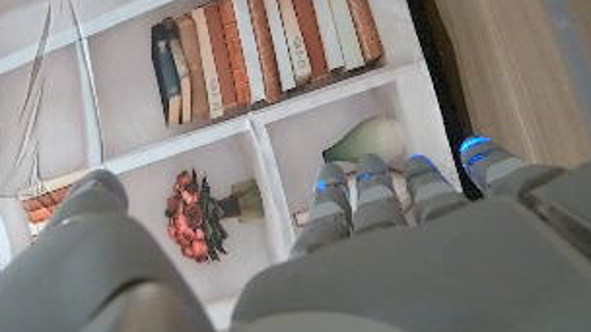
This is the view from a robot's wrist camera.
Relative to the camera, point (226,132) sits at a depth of 48 cm.
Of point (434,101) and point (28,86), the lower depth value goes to point (434,101).
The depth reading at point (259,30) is 48 cm.
